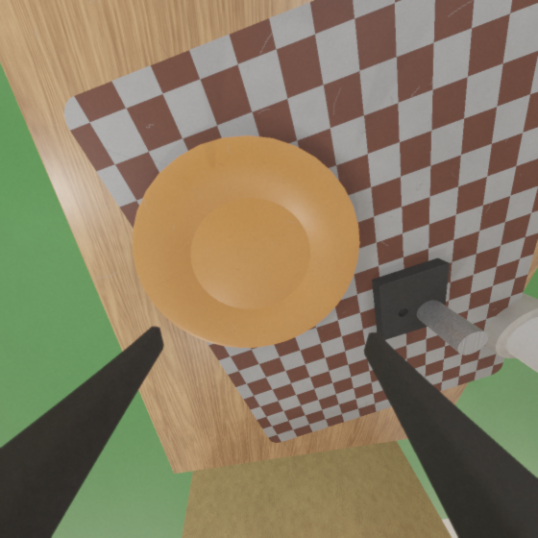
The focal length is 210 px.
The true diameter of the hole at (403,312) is 1.2 cm.
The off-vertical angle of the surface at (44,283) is 90°.
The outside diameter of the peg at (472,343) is 3.0 cm.
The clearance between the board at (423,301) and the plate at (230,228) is 3.5 cm.
